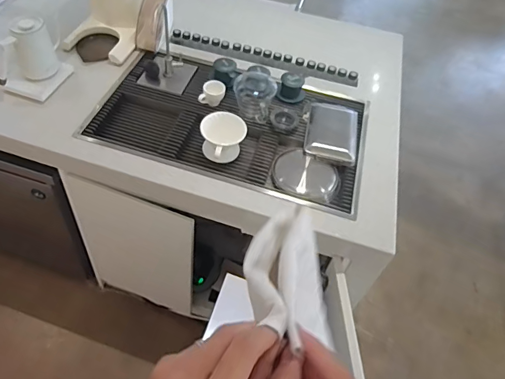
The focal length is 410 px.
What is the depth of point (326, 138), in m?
1.153
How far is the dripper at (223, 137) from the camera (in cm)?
110.4
